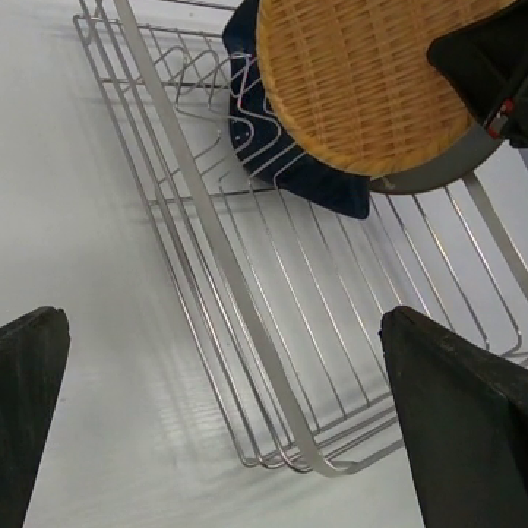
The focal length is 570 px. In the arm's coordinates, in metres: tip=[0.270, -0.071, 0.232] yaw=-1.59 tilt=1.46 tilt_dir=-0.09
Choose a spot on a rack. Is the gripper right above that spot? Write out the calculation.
Rack: at (287, 284)
Where the gripper would land: (19, 461)
Offset right in the image ≈ 0.188 m
Offset up in the image ≈ 0.162 m
Image right, in the arm's axes = (cos(yaw), sin(yaw)) = (cos(-1.59), sin(-1.59)) = (-0.019, -1.000)
Image up, in the arm's axes = (-sin(yaw), cos(yaw)) = (1.000, -0.019)
Move = offset right × image right + offset up × image up = 0.188 × (-0.019, -1.000) + 0.162 × (1.000, -0.019) = (0.158, -0.191) m
Goal = tip + move = (0.270, -0.071) + (0.158, -0.191) = (0.428, -0.262) m
Length of the move = √(0.158² + (-0.191)²) = 0.248 m
Lined up (within 0.02 m)? 0.248 ≥ 0.02, so no
